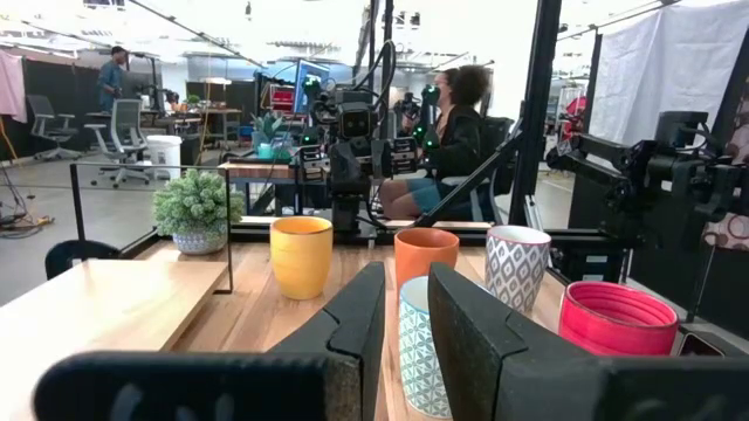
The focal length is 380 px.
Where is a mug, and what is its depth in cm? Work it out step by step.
Location: (519, 244)
Endpoints: (485, 265), (543, 272)
Size in the image = sqrt((543 - 485)^2 + (272 - 265)^2) = 58 px
Real size ≈ 7.6 cm
Distance = focal length * real size / size in the image = 380 * 7.6 / 58 = 49.8 cm
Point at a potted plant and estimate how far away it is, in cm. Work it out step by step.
Location: (191, 206)
Endpoints: (165, 186), (227, 234)
Size in the image = sqrt((227 - 165)^2 + (234 - 186)^2) = 78 px
Real size ≈ 12.8 cm
Distance = focal length * real size / size in the image = 380 * 12.8 / 78 = 62.4 cm
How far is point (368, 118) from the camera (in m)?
0.591
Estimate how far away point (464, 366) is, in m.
0.076
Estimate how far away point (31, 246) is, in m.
2.921
